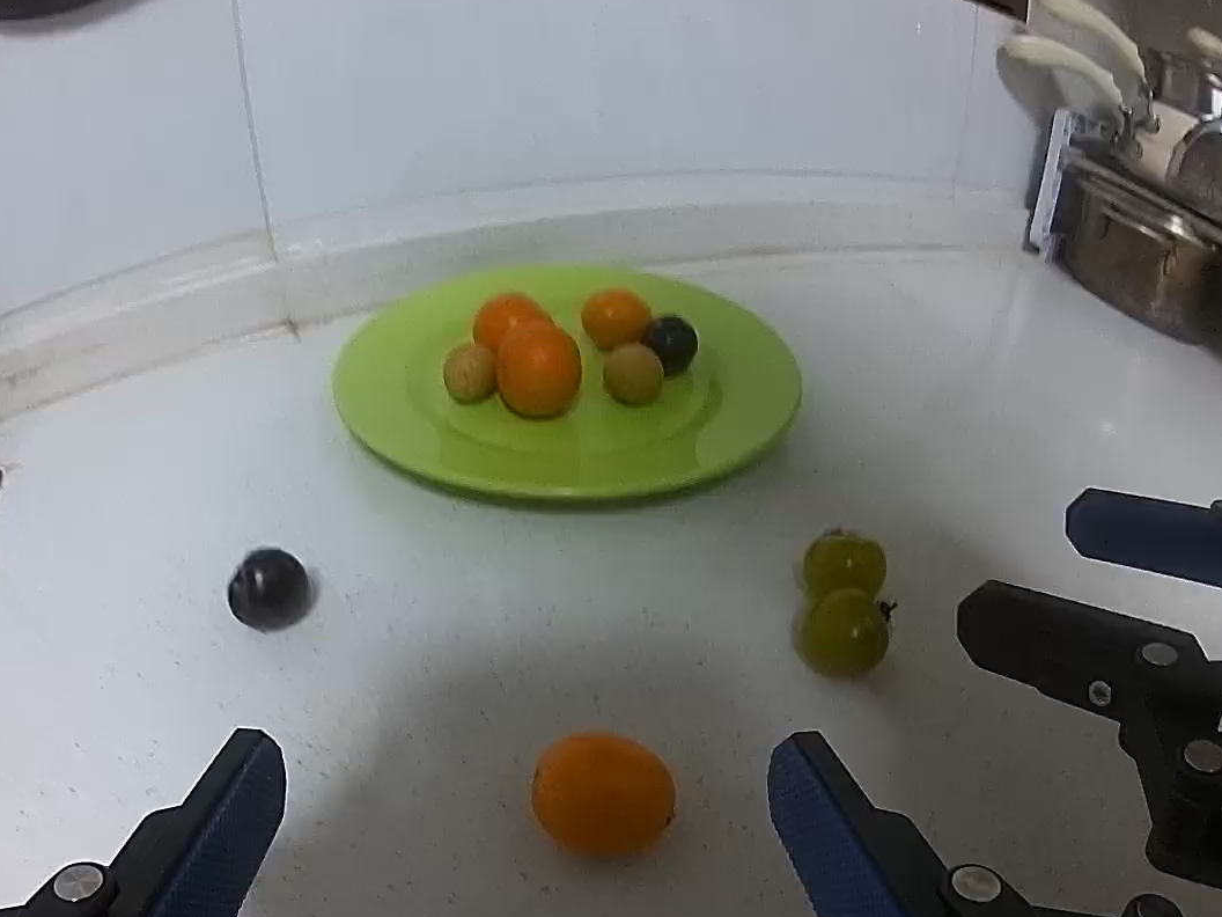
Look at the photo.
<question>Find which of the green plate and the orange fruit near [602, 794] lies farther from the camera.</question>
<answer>My answer is the green plate.</answer>
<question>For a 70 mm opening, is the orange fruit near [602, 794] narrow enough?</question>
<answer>Yes.</answer>
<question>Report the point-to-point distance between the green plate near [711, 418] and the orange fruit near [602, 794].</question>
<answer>It's about 192 mm.</answer>
